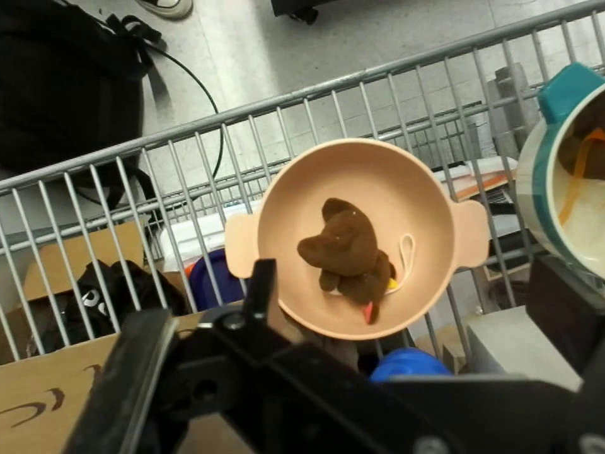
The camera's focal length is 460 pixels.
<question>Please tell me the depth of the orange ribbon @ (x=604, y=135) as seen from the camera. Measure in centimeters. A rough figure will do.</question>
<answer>27 centimeters</answer>
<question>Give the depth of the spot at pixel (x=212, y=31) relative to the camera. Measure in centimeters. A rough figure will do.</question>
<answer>101 centimeters</answer>
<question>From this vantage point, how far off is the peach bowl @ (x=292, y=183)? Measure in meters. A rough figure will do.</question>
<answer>0.28 meters</answer>
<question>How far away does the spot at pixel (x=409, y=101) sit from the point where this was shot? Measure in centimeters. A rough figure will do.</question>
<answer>98 centimeters</answer>
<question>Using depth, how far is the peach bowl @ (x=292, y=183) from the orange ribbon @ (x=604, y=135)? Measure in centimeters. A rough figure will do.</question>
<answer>19 centimeters</answer>
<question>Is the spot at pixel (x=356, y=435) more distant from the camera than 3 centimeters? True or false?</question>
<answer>True</answer>
